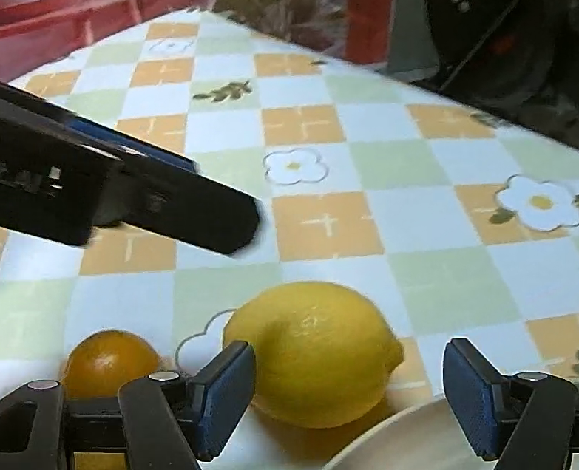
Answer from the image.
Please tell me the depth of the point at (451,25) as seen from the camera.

123.3 cm from the camera.

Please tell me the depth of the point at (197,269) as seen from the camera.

28.1 cm from the camera.

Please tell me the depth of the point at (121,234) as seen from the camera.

30.4 cm from the camera.

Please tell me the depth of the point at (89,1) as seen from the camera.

84.5 cm from the camera.

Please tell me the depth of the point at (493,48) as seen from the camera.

113.0 cm from the camera.

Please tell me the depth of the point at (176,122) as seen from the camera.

39.4 cm from the camera.

